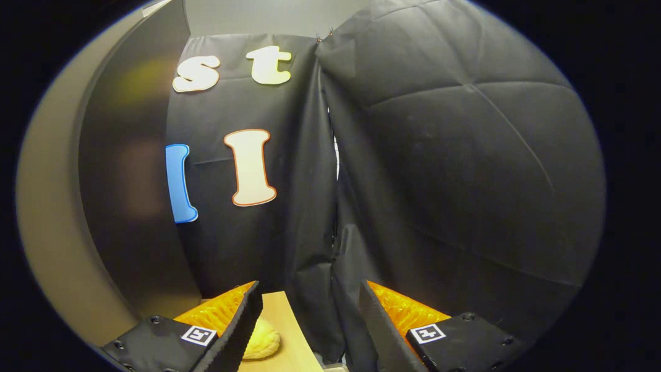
Prompt: what is distance of the booth wall located at (438, 160) to the camera
[centimetres]
Response: Approximately 38.3cm.

Prompt: what is distance of the spot at pixel (290, 95) to the camera
[centimetres]
Response: Approximately 73.6cm.

Prompt: what is distance of the spot at pixel (328, 257) to the camera
[centimetres]
Response: Approximately 79.4cm.

